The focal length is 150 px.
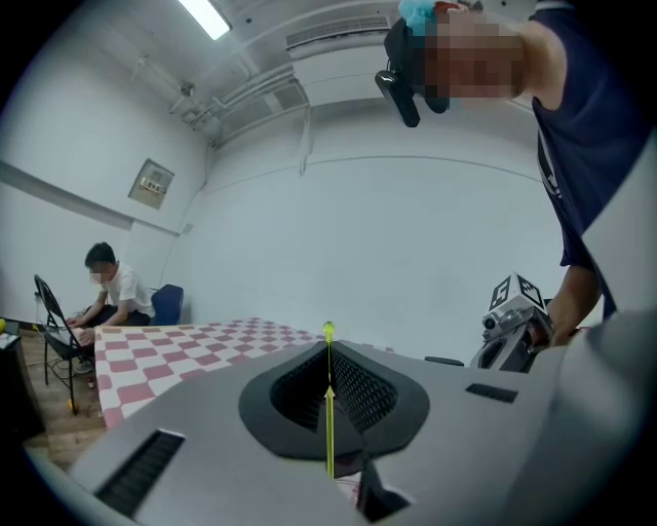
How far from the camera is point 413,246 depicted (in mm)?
905

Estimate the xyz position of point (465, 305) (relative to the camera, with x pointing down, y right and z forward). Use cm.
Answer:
(25.5, 83.7, 74.6)

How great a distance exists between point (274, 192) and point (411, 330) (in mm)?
1536

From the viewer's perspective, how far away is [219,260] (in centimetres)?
139.2

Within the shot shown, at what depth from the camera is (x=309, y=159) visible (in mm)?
1283

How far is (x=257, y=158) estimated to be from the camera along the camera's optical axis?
1.532 metres

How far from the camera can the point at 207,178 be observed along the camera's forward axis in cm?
186.3

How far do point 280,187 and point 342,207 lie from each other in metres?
0.652

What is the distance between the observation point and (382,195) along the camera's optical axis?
102.1cm

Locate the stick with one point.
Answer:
(329, 412)

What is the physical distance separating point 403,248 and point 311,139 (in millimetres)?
1437

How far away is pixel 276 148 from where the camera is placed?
4.809 feet

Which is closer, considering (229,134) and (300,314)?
(300,314)

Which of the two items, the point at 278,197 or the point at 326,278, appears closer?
the point at 326,278

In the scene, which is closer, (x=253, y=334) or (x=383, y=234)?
(x=253, y=334)

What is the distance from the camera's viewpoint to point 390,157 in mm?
1058

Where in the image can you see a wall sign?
(152, 184)

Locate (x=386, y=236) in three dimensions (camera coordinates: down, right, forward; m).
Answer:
(-0.176, 0.378, 0.963)

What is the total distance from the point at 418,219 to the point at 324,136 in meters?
1.249
